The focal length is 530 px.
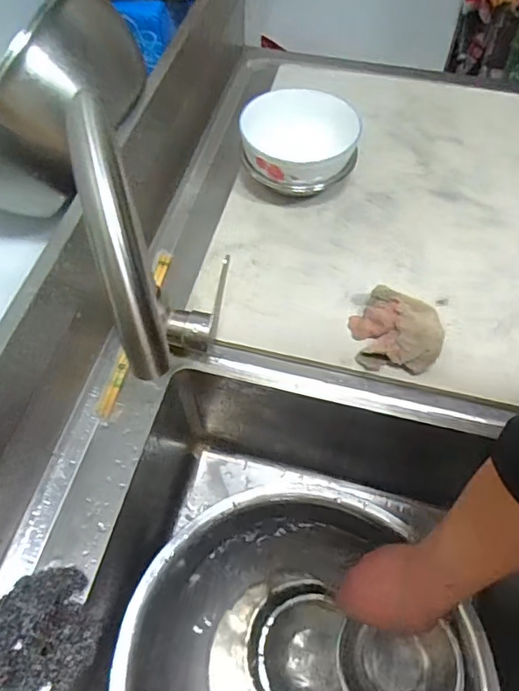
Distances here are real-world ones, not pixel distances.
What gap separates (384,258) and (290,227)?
124mm

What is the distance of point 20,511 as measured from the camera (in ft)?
1.565

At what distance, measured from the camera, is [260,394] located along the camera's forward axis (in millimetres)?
599

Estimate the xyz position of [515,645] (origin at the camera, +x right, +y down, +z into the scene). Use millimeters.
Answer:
(295, 346, 635)

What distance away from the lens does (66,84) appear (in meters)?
0.584

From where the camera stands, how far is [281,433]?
697 millimetres

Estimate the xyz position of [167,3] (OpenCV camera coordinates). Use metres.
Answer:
(-0.140, -0.524, 0.787)

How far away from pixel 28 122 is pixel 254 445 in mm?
490

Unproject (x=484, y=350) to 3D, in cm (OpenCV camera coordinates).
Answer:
(23.9, 0.5, 57.3)

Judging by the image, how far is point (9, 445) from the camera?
443 millimetres

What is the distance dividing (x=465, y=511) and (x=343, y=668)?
0.865 feet

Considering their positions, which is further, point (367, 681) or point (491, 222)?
point (491, 222)

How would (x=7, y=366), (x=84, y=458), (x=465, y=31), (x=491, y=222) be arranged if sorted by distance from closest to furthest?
1. (x=7, y=366)
2. (x=84, y=458)
3. (x=491, y=222)
4. (x=465, y=31)

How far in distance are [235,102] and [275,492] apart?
65.7 centimetres

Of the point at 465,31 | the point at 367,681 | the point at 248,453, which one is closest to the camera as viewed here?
the point at 367,681

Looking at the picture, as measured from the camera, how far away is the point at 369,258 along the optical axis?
65.0 cm

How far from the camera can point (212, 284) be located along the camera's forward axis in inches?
24.74

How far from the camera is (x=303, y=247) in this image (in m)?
0.661

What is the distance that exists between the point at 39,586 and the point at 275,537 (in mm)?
318

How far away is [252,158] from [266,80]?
1.024 feet

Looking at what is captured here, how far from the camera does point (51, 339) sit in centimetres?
47.3

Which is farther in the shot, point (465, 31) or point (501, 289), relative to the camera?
point (465, 31)
